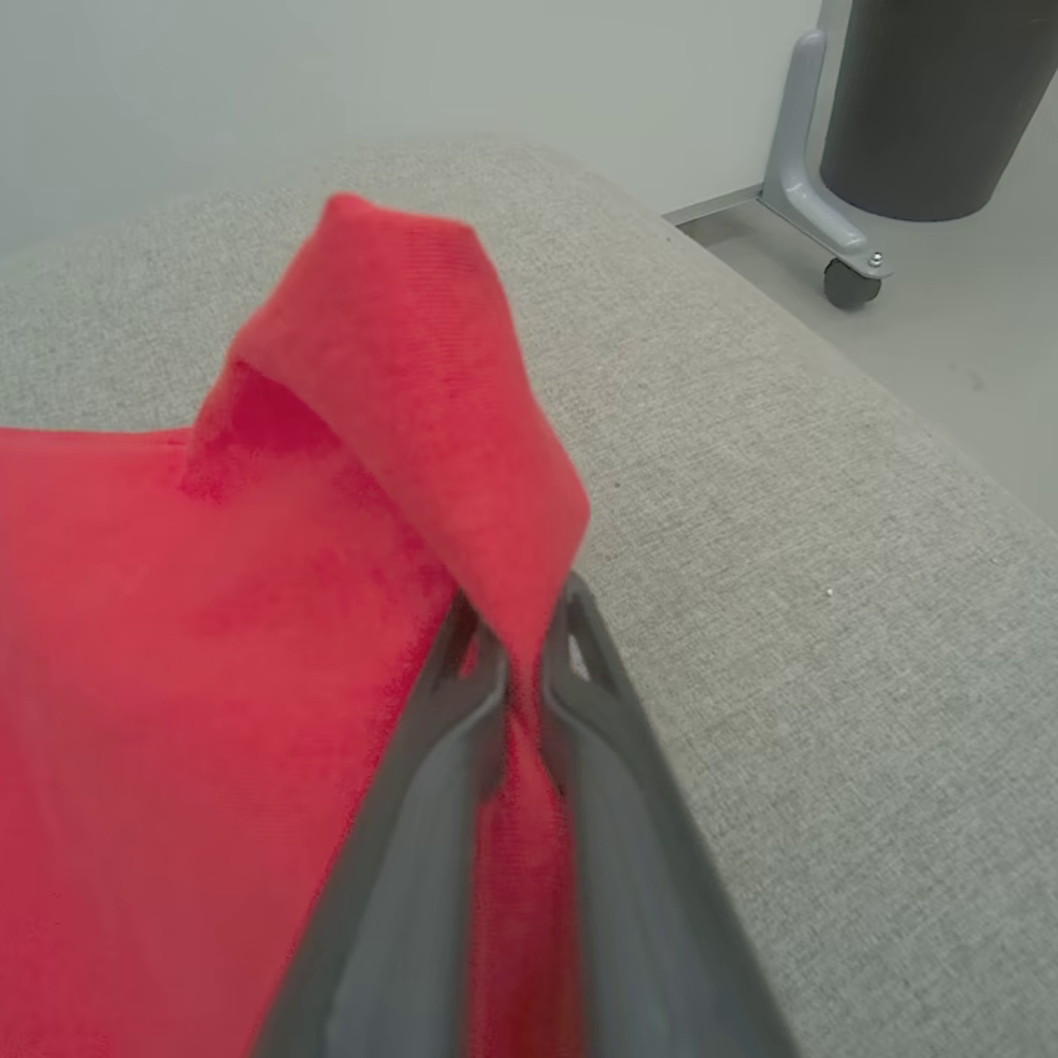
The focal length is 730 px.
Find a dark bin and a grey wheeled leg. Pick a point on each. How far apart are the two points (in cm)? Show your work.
Dark bin: at (949, 60), depth ≈ 79.4 cm
Grey wheeled leg: at (794, 200), depth ≈ 87.8 cm
Difference across the image ≈ 19.4 cm
Depth difference = 87.8 - 79.4 = 8.4 cm
Total distance = sqrt(difference across the image^2 + depth difference^2) = sqrt(19.4^2 + 8.4^2) = 21.1 cm
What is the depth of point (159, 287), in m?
0.295
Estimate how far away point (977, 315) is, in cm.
88.8
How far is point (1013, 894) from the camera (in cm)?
15.4
